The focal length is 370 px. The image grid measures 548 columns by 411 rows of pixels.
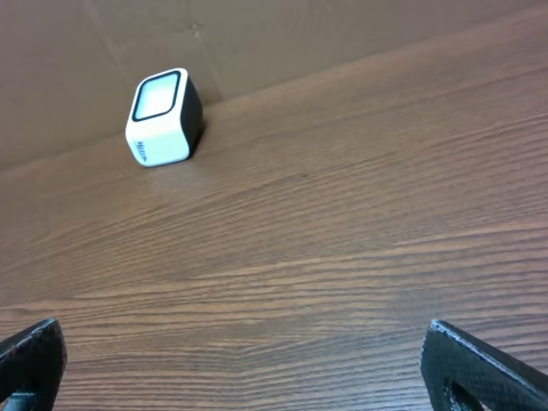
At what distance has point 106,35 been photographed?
0.565m

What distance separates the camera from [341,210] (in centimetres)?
34.4

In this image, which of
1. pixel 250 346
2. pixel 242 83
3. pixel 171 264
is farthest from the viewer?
pixel 242 83

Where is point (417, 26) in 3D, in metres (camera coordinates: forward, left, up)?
(0.543, -0.203, 0.255)

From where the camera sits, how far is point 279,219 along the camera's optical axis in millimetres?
361

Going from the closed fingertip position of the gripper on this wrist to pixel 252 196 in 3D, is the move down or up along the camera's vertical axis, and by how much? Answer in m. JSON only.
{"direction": "up", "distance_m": 0.044}

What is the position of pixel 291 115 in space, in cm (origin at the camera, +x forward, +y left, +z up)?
(50.9, -2.3, 12.2)

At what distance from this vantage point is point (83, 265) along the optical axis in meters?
0.402

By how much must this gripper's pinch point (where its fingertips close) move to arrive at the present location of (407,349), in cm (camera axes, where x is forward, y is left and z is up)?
(14.2, -9.1, -5.5)

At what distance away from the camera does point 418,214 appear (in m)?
0.316

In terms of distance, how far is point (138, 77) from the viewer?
0.608m

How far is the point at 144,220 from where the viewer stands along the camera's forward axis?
16.99 inches

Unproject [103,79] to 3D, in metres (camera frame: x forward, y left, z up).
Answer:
(0.612, 0.295, 0.218)

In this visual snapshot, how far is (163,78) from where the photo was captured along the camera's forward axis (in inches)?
20.77

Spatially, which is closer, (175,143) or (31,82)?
(175,143)

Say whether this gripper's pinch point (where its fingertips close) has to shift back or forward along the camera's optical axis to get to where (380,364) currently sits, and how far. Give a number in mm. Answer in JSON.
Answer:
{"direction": "forward", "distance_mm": 140}

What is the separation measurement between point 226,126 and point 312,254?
30.0 centimetres

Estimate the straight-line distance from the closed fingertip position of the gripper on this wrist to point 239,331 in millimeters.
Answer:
197

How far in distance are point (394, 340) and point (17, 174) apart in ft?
2.486

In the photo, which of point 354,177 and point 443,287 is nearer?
point 443,287

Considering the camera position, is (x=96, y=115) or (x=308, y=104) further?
(x=96, y=115)

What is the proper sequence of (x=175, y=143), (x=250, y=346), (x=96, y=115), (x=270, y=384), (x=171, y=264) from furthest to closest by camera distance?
1. (x=96, y=115)
2. (x=175, y=143)
3. (x=171, y=264)
4. (x=250, y=346)
5. (x=270, y=384)

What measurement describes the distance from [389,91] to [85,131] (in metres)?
0.549

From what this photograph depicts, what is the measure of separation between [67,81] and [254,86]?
0.330 meters

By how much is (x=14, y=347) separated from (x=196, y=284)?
262mm

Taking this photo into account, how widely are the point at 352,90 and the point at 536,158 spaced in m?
0.245

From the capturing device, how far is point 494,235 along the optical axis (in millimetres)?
279
